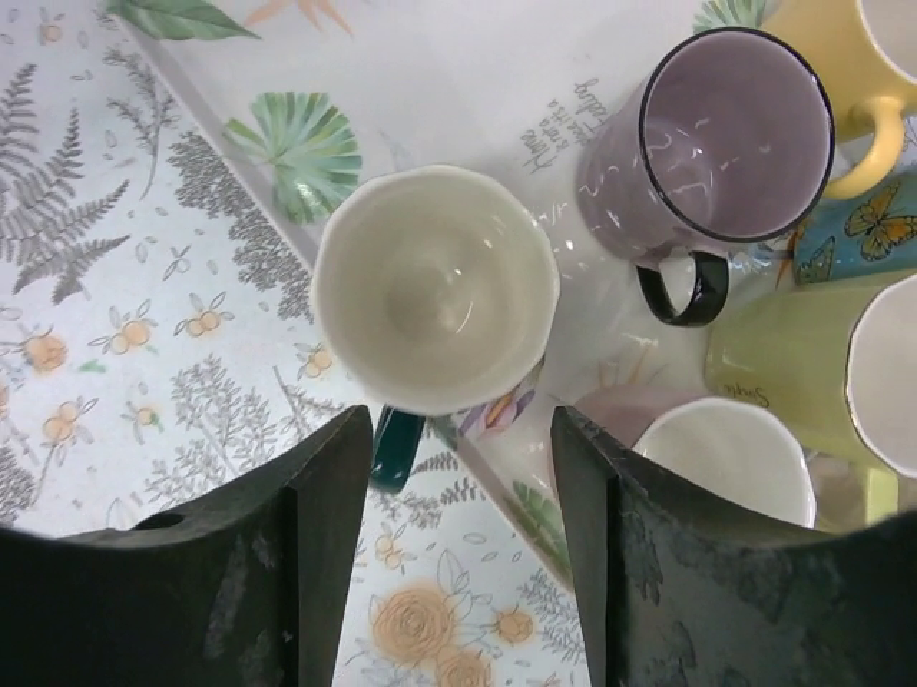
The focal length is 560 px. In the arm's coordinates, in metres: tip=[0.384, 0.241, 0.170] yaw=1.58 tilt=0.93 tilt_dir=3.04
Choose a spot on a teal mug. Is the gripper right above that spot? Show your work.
Teal mug: at (864, 235)
Spot straight below the gripper: (440, 413)
Offset right in the picture ≈ 0.219 m
Offset up in the picture ≈ 0.082 m
Picture right, in the arm's axes = (cos(yaw), sin(yaw)) = (cos(1.58), sin(1.58)) = (-0.009, 1.000)
Picture up, in the arm's axes = (-sin(yaw), cos(yaw)) = (-1.000, -0.009)
Move = offset right · picture right + offset up · picture up = 0.219 · (-0.009, 1.000) + 0.082 · (-1.000, -0.009) = (-0.084, 0.218) m
Target = tip + move = (0.384, 0.241) + (-0.084, 0.218) = (0.300, 0.459) m
Length of the move = √((-0.084)² + 0.218²) = 0.234 m
Lined up (within 0.02 m)? 0.234 ≥ 0.02, so no
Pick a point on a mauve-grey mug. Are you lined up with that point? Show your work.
Mauve-grey mug: at (714, 158)
Spot straight below the gripper: (440, 413)
Offset right in the picture ≈ 0.154 m
Offset up in the picture ≈ 0.128 m
Picture right, in the arm's axes = (cos(yaw), sin(yaw)) = (cos(1.58), sin(1.58)) = (-0.009, 1.000)
Picture up, in the arm's axes = (-sin(yaw), cos(yaw)) = (-1.000, -0.009)
Move = offset right · picture right + offset up · picture up = 0.154 · (-0.009, 1.000) + 0.128 · (-1.000, -0.009) = (-0.129, 0.153) m
Target = tip + move = (0.384, 0.241) + (-0.129, 0.153) = (0.255, 0.394) m
Length of the move = √((-0.129)² + 0.153²) = 0.200 m
Lined up (within 0.02 m)? 0.200 ≥ 0.02, so no
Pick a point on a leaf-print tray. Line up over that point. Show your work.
Leaf-print tray: at (320, 96)
Spot straight below the gripper: (440, 413)
Offset right in the picture ≈ -0.052 m
Offset up in the picture ≈ 0.159 m
Picture right, in the arm's axes = (cos(yaw), sin(yaw)) = (cos(1.58), sin(1.58)) = (-0.009, 1.000)
Picture up, in the arm's axes = (-sin(yaw), cos(yaw)) = (-1.000, -0.009)
Move = offset right · picture right + offset up · picture up = -0.052 · (-0.009, 1.000) + 0.159 · (-1.000, -0.009) = (-0.159, -0.053) m
Target = tip + move = (0.384, 0.241) + (-0.159, -0.053) = (0.225, 0.188) m
Length of the move = √((-0.159)² + (-0.053)²) = 0.168 m
Lined up already (within 0.02 m)? 0.168 ≥ 0.02, so no
